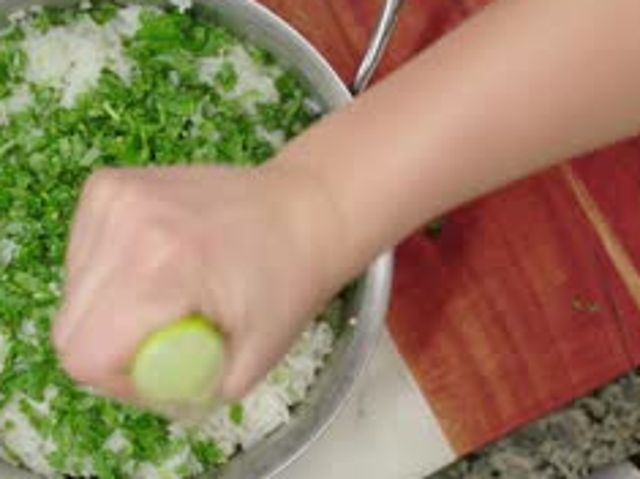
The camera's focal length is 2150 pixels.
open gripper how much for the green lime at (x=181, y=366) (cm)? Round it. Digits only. 4
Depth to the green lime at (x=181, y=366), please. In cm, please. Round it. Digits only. 76
